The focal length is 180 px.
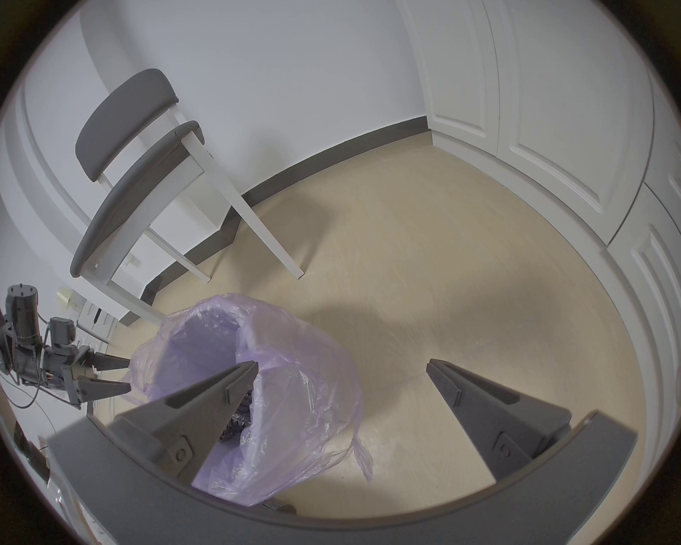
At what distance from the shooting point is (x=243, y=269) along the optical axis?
64.1cm

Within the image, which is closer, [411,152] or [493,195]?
[493,195]

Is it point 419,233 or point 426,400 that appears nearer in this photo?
point 426,400

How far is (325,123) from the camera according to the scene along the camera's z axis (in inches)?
29.22

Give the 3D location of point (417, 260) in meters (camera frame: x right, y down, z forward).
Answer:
(0.182, -0.028, 0.411)

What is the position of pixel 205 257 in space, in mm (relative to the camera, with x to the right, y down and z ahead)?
(-693, -80, 820)

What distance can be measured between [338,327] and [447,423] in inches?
10.87

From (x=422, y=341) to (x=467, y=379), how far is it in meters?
0.28

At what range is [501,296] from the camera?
0.29m

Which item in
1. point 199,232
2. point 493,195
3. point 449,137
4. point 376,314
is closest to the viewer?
point 376,314

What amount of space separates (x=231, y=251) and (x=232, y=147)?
0.52m

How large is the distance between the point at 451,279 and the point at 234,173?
1.06m

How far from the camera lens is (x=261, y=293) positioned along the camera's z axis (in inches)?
20.99

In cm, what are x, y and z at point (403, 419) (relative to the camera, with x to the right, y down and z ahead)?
(10.6, 24.5, 24.8)

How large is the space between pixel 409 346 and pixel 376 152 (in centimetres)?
93.4

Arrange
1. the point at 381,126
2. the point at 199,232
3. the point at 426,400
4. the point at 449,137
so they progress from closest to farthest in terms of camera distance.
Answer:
the point at 426,400 → the point at 449,137 → the point at 199,232 → the point at 381,126

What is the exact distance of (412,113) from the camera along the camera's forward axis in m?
0.75

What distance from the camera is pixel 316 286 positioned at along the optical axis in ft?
1.56

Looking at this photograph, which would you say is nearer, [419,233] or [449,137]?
[419,233]

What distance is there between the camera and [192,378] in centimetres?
20.0

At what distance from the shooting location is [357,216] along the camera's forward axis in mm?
578

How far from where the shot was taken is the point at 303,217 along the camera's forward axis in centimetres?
69.0

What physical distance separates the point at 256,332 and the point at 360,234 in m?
0.44
